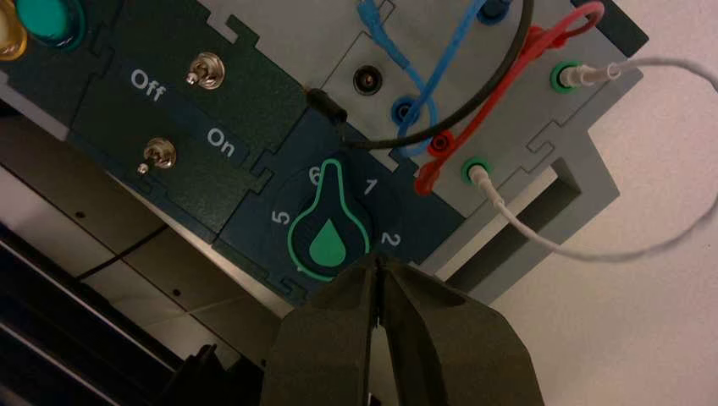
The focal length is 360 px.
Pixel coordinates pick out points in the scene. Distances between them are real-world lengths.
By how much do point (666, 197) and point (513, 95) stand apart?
0.599ft

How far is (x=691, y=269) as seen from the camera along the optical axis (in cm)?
27.3

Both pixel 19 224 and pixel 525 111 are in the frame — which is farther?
pixel 19 224

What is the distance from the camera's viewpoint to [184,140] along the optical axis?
0.630ft

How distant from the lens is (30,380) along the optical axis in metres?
0.276

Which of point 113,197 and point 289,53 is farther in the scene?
point 113,197

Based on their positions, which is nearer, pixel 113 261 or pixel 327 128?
pixel 327 128

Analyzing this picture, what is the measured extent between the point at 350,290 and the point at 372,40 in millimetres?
118

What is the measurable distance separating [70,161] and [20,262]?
0.570ft

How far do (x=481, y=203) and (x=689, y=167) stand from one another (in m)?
0.180

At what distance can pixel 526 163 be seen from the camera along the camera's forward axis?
0.175 m

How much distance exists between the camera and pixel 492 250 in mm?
205

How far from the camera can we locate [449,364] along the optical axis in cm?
6.9

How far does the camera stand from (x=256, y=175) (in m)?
0.193

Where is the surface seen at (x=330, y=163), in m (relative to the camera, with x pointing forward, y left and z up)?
(0.166, 0.012, 0.017)

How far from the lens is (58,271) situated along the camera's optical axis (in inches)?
13.31

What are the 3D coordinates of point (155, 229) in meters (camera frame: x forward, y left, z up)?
(0.461, 0.259, -0.037)

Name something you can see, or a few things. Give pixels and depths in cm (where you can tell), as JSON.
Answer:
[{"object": "knob", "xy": [328, 241], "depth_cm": 17.9}, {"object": "blue wire", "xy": [441, 71]}, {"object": "white wire", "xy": [585, 252]}, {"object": "black wire", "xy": [474, 105]}]
